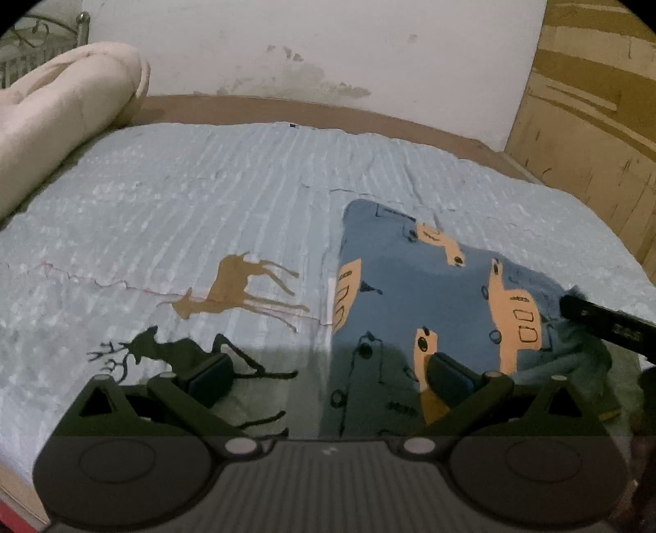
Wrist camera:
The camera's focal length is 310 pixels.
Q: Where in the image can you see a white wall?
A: column 328, row 53
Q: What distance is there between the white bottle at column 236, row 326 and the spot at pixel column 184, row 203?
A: I'd need a view that shows the white bottle, and this one doesn't.
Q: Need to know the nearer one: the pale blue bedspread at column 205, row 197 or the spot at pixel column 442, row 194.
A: The pale blue bedspread at column 205, row 197
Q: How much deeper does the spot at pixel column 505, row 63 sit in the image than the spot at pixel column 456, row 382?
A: ~858 millimeters
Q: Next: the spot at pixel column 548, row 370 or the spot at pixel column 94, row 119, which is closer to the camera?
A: The spot at pixel column 548, row 370
